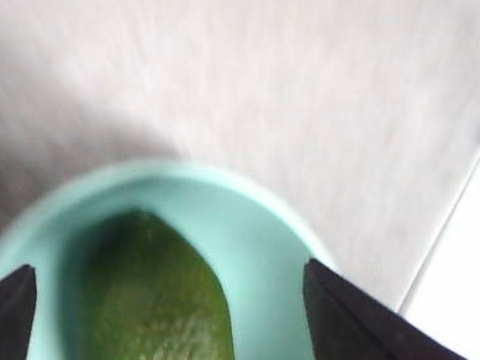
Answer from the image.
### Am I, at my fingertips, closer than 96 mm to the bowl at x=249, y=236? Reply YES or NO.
YES

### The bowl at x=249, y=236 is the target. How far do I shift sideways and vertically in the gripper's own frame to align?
25 mm to the right / 25 mm down

